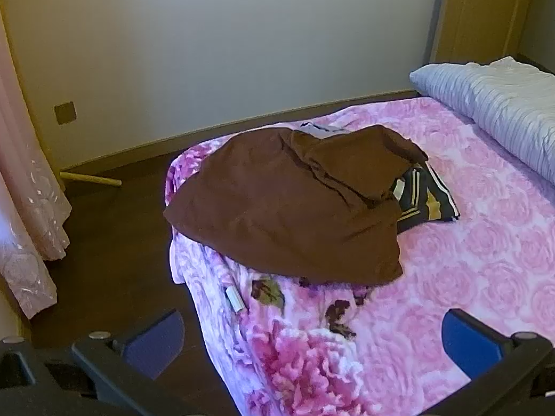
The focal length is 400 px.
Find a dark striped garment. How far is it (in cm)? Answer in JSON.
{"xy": [424, 200], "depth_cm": 78.3}
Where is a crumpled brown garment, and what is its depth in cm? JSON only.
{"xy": [293, 202], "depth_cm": 71.4}
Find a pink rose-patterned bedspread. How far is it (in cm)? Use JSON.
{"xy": [512, 261], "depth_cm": 74.4}
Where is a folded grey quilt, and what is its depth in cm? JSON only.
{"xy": [522, 117], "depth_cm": 93.5}
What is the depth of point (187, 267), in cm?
83.7
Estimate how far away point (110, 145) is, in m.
1.57
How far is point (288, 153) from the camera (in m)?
0.77
